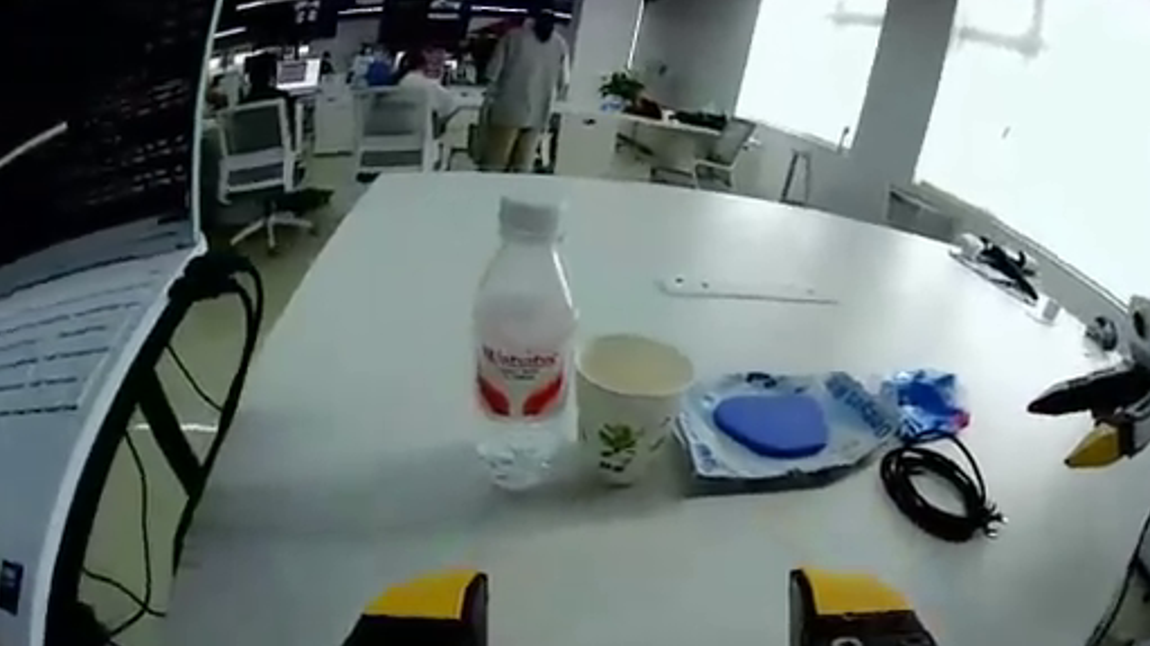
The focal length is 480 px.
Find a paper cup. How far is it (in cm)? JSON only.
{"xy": [633, 377], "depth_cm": 31.2}
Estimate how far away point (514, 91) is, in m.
2.302
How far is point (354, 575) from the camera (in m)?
0.209
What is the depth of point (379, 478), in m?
0.269
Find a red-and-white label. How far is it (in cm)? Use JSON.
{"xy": [518, 383], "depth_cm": 23.8}
